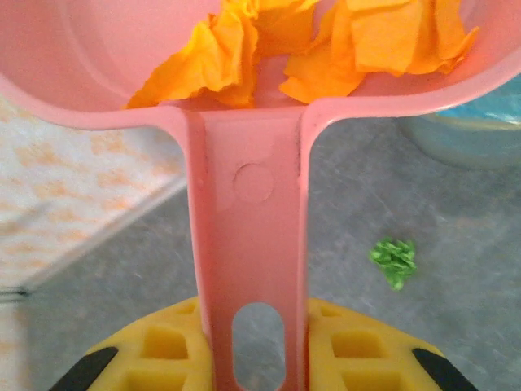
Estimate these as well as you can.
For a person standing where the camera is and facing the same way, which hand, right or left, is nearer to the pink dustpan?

left

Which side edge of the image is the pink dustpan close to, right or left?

left

